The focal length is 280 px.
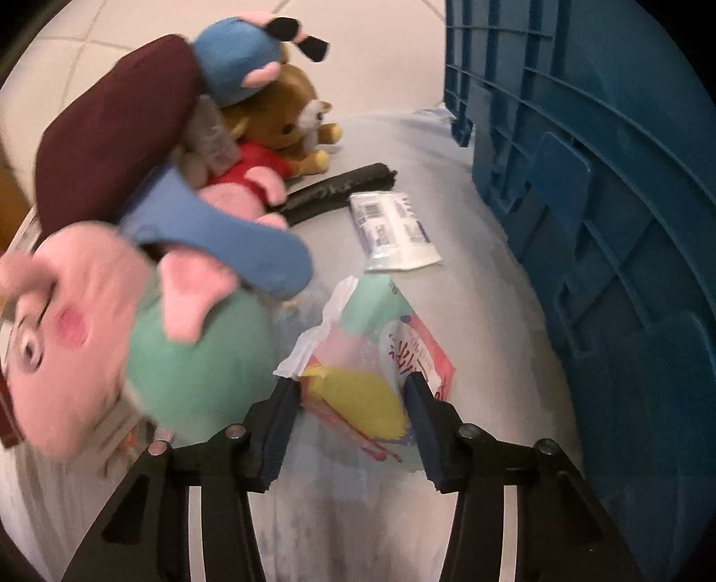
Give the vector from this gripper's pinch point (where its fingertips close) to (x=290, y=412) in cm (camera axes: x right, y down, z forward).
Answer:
(-2.5, 0.5, -3.0)

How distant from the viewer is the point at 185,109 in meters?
0.126

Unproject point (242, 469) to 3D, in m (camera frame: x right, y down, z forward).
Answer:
(-0.031, 0.047, 0.063)

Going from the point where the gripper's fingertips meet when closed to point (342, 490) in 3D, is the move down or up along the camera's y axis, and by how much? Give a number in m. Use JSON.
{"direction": "down", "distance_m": 0.079}

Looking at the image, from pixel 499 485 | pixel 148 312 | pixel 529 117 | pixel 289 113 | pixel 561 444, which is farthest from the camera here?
pixel 289 113

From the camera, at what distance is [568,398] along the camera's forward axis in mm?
162

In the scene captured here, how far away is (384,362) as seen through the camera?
0.366ft

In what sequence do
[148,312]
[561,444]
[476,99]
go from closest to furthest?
[148,312] < [561,444] < [476,99]

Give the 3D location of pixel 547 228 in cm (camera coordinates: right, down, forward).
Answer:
(14.2, -5.5, 15.9)

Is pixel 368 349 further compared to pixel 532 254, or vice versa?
pixel 532 254

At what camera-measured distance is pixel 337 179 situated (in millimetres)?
285

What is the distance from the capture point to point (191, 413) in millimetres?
110

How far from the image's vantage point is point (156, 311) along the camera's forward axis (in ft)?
0.329

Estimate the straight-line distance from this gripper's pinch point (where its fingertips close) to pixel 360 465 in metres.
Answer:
0.069

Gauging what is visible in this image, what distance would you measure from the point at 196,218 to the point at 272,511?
20.4 cm

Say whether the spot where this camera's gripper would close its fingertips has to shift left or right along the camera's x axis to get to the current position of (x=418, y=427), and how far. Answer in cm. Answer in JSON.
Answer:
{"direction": "right", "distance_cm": 2.4}

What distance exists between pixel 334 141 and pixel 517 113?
0.948 ft

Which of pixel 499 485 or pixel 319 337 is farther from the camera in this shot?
pixel 319 337

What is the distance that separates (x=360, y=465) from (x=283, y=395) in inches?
3.68

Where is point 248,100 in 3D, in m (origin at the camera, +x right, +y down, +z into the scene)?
(-0.107, -0.210, 0.212)

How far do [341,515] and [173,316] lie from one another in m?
0.148

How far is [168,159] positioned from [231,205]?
0.228 ft

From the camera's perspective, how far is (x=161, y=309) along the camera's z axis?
0.336ft

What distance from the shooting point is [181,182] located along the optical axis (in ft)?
0.504

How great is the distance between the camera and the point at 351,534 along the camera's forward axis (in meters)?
0.127

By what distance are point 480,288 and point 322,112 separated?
273mm

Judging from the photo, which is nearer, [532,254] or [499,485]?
[499,485]
